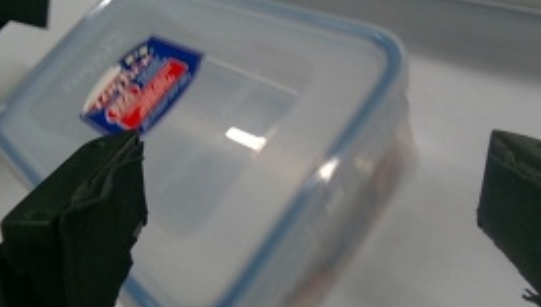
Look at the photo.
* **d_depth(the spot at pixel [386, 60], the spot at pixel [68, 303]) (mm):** 79
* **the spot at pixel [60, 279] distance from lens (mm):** 67
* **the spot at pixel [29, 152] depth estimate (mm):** 198
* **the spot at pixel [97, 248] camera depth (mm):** 75
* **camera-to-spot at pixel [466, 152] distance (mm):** 188
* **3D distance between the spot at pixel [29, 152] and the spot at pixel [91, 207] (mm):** 148
